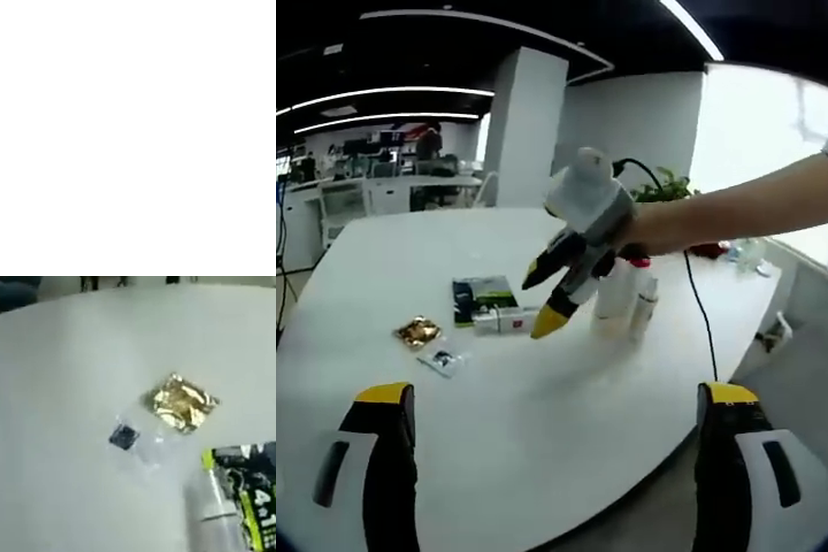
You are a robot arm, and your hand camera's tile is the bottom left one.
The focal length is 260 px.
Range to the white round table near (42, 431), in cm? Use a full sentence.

The camera sees the white round table near (42, 431) at a depth of 23.6 centimeters.

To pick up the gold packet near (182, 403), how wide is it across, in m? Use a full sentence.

For the gold packet near (182, 403), the width is 0.065 meters.

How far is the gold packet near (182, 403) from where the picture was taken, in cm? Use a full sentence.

From the viewpoint of this photo, the gold packet near (182, 403) is 26.8 centimeters away.

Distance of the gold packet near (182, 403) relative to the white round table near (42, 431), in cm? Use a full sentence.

As the crow flies, the white round table near (42, 431) to the gold packet near (182, 403) is 14.6 centimeters.

